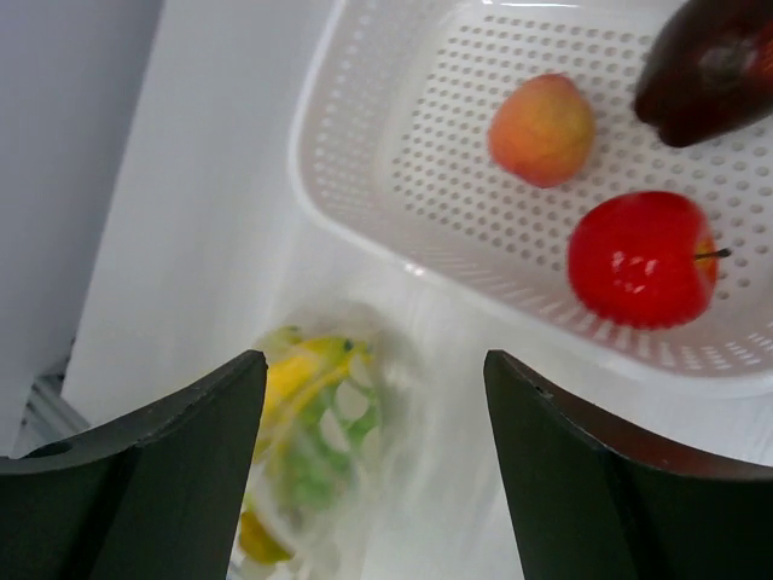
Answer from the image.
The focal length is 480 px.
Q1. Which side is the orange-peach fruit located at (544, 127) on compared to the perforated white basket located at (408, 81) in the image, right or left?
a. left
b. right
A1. b.

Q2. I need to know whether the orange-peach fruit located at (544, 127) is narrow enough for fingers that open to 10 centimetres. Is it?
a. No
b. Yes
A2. b.

